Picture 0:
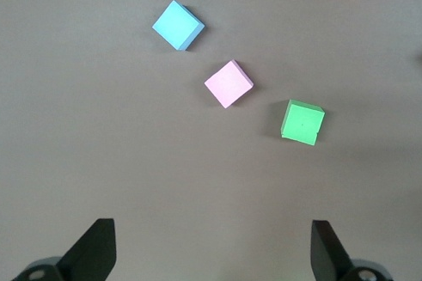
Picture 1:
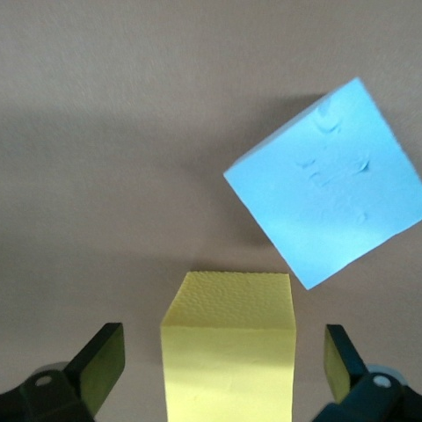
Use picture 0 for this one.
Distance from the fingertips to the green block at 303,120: forty-four centimetres.
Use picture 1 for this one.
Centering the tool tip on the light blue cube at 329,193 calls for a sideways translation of four centimetres to the right.
